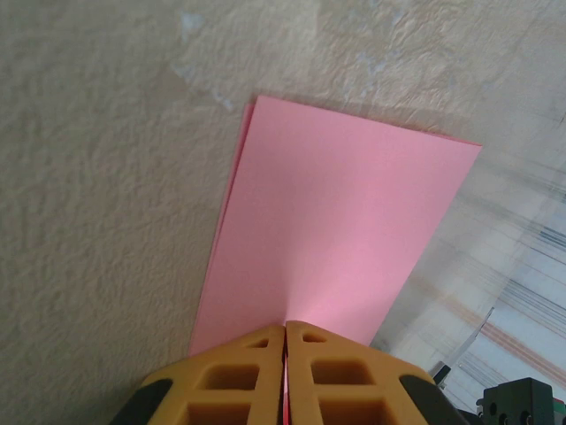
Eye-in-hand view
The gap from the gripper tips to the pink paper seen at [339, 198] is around four centimetres.
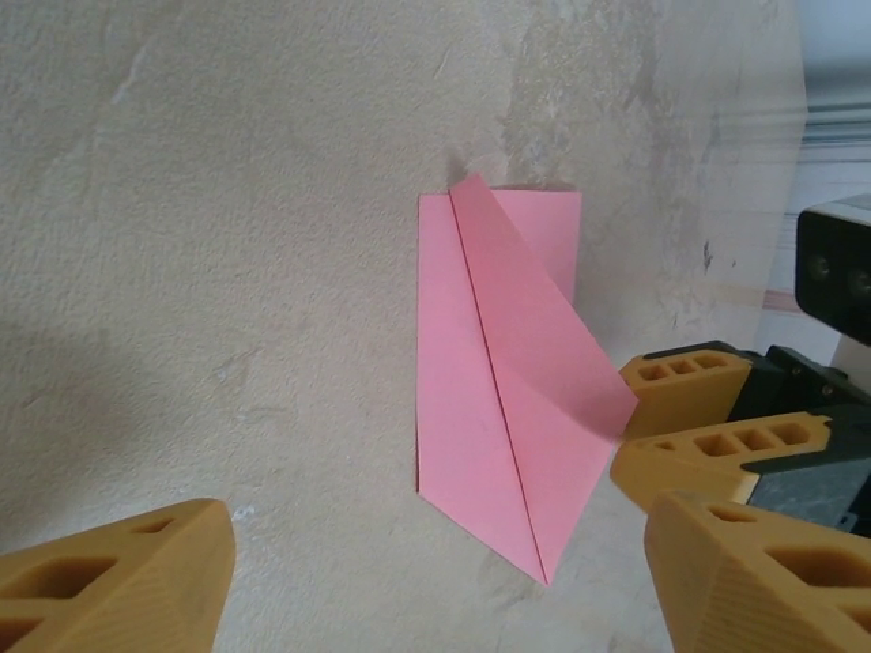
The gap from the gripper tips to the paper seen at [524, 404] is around twelve centimetres.
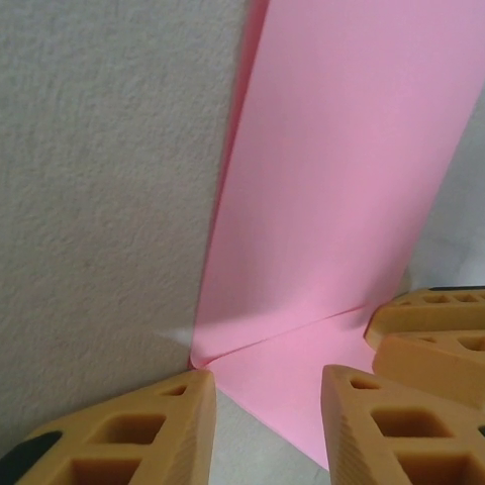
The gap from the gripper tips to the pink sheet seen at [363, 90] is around seven centimetres.
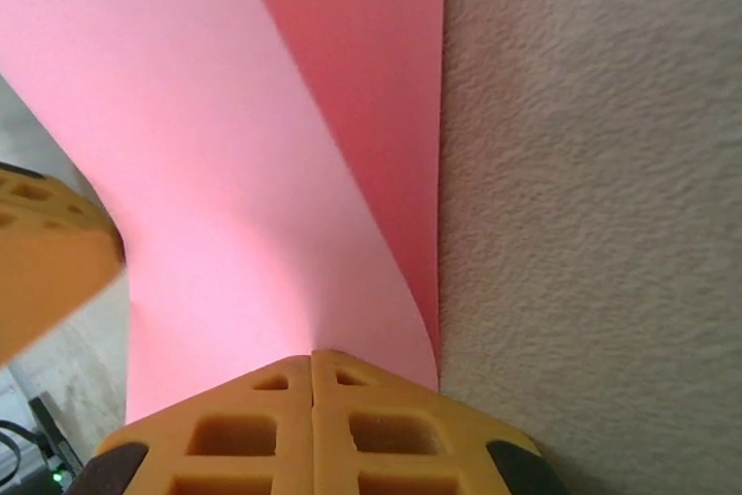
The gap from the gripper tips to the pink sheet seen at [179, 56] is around six centimetres.
